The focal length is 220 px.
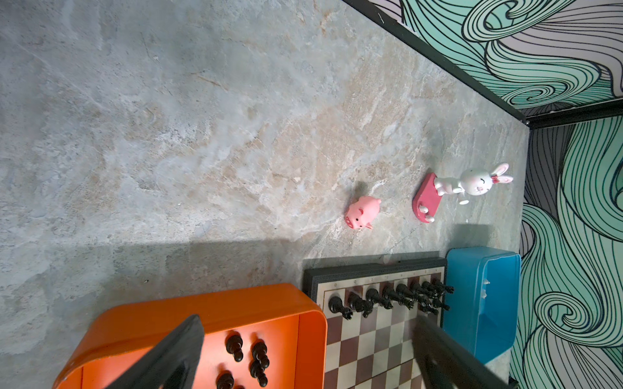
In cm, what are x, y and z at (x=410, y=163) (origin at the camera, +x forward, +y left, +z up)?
(35.1, -16.5, 5.5)

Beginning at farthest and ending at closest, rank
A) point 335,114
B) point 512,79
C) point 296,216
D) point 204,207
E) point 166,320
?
point 512,79 > point 335,114 > point 296,216 > point 204,207 > point 166,320

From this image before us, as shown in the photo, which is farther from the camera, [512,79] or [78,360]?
[512,79]

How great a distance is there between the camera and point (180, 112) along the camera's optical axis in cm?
18.8

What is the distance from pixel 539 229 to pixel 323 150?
762 millimetres

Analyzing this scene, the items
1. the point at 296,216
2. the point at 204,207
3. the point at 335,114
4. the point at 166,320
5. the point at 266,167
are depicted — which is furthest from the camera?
the point at 335,114

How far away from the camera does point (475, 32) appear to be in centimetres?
36.8

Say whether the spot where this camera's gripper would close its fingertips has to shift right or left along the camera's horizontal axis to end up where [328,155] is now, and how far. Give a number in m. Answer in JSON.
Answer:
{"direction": "right", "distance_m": 0.026}

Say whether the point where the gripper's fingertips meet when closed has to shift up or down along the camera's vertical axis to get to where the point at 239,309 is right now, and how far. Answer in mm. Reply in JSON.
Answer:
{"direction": "down", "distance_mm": 35}

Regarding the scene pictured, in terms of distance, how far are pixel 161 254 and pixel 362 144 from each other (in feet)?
0.83

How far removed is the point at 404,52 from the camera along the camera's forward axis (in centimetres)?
33.1

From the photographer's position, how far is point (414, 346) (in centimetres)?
9.5

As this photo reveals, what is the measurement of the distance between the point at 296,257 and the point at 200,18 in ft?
0.77

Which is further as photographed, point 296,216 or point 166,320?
point 296,216

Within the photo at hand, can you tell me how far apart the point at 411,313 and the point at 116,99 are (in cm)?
42.7

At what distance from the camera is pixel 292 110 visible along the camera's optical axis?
0.792 ft

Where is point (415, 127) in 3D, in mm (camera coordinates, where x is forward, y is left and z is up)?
(352, -173, 110)

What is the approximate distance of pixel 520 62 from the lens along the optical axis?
1.421ft

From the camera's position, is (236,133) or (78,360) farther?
(236,133)

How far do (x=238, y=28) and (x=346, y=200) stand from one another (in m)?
0.21

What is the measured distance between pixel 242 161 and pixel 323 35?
0.564ft

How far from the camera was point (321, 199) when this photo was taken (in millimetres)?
266

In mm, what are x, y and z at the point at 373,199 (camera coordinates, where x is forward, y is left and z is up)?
(277, -83, 1)

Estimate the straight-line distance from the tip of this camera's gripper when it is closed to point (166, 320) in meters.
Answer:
0.13

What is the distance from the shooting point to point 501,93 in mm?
533

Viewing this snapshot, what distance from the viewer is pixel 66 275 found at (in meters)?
0.16

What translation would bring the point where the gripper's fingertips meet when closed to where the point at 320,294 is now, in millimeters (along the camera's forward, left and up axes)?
(158, -15, -51)
